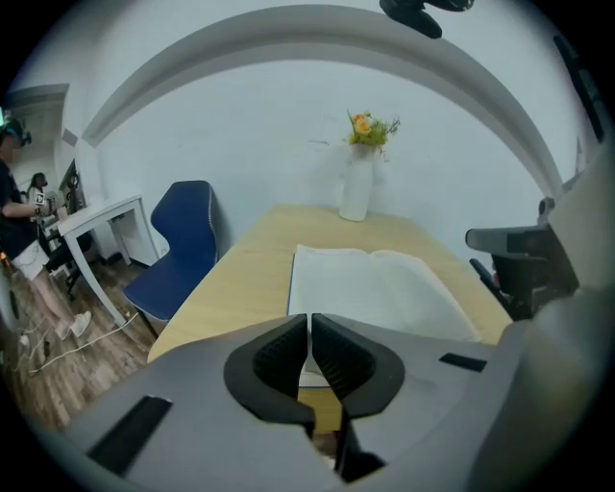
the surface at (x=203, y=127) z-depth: 18.5 inches
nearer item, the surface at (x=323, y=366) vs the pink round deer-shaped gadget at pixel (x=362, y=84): pink round deer-shaped gadget not found
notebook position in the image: (x=375, y=289)
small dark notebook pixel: not in this picture
